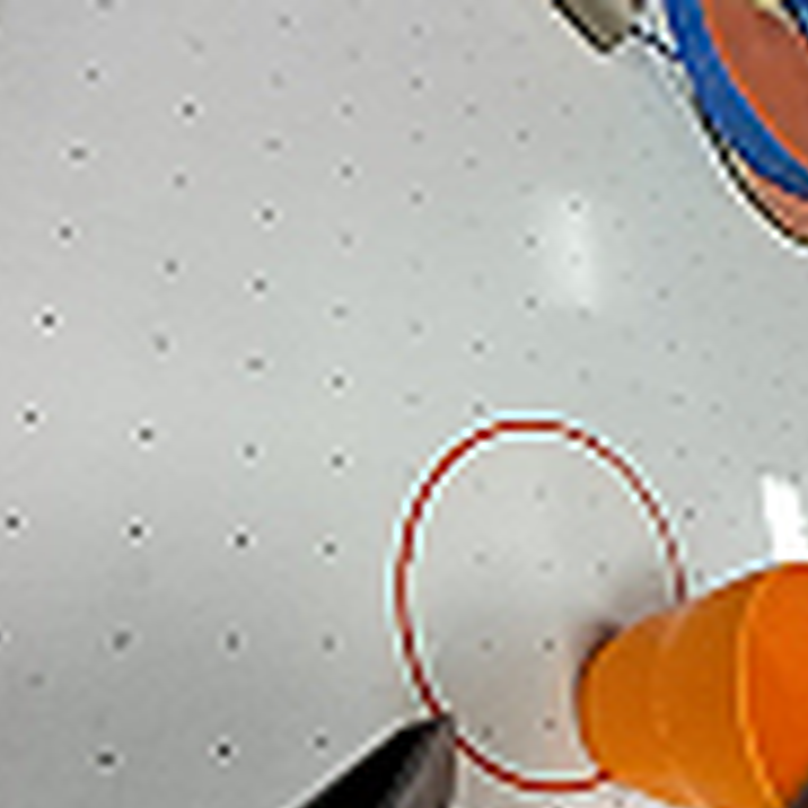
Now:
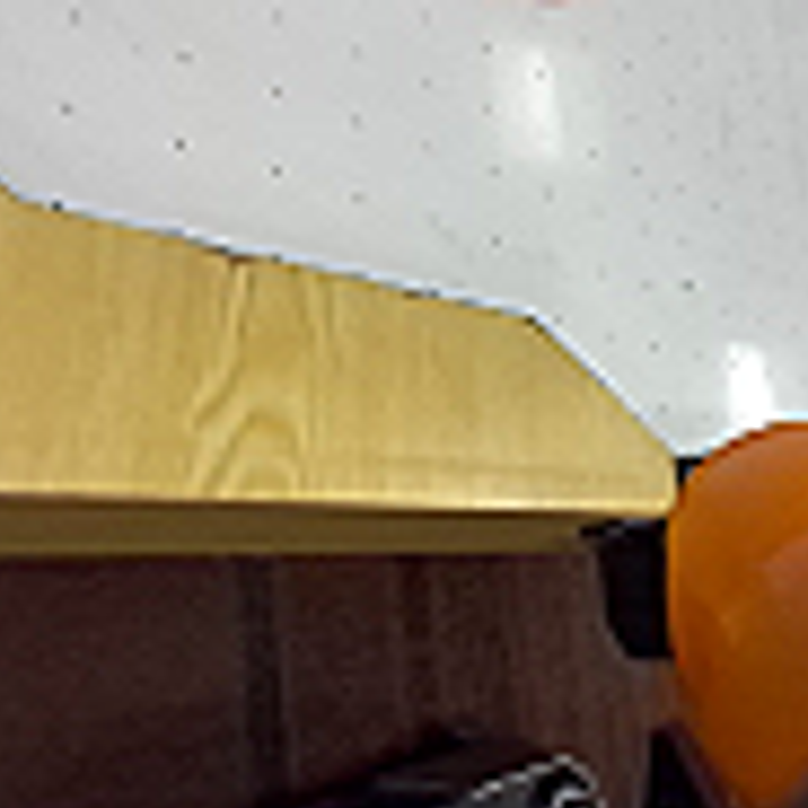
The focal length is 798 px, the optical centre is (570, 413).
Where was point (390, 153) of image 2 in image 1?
[370, 571]
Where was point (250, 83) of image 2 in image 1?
[209, 533]
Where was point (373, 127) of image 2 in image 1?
[351, 544]
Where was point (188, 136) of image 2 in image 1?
[130, 624]
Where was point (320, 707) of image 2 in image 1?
out of view
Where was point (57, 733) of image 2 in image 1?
out of view
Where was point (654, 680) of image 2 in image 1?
out of view
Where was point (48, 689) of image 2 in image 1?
out of view
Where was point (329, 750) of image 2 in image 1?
out of view
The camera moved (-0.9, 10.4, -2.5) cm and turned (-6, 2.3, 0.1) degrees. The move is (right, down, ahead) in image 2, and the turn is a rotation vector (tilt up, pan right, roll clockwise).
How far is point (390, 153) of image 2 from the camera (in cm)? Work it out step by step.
Match in image 1: (370, 571)
Lens distortion: small
Corrected for the turn = (370, 571) rotated by (6, -2.3, -0.1) degrees = (339, 487)
Shift in y = 487 − 153 = 334 px
Pixels from centre = 487 − 413 = 74 px
Depth = (focal length × move down − pixels from centre × move ahead) / shift = (798 × 10.4 − 74 × (-2.5)) / 334 = (8299.2 − (-185)) / 334 = 8484.2 / 334 = 25.4 cm
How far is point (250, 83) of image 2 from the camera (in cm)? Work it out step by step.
Match in image 1: (209, 533)
Lens distortion: small
Corrected for the turn = (209, 533) rotated by (6, -2.3, -0.1) degrees = (174, 451)
Shift in y = 451 − 83 = 368 px
Pixels from centre = 451 − 413 = 38 px
Depth = (focal length × move down − pixels from centre × move ahead) / shift = (798 × 10.4 − 38 × (-2.5)) / 368 = (8299.2 − (-95)) / 368 = 8394.2 / 368 = 22.8 cm
